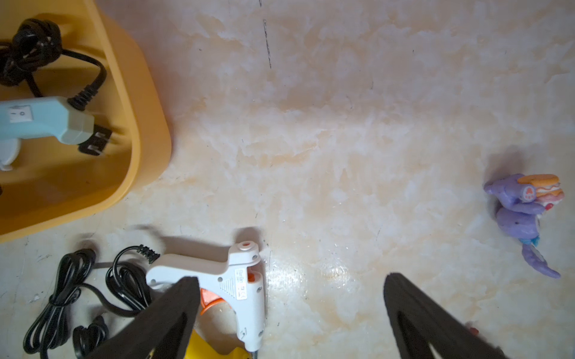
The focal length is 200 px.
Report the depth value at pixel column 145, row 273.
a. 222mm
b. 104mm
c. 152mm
a.
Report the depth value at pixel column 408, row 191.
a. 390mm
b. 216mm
b.
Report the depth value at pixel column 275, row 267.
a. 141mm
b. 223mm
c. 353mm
b.
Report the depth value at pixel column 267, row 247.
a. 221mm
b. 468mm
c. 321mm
a.
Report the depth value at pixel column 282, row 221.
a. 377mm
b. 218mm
b.
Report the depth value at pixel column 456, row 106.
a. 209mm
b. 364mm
a.
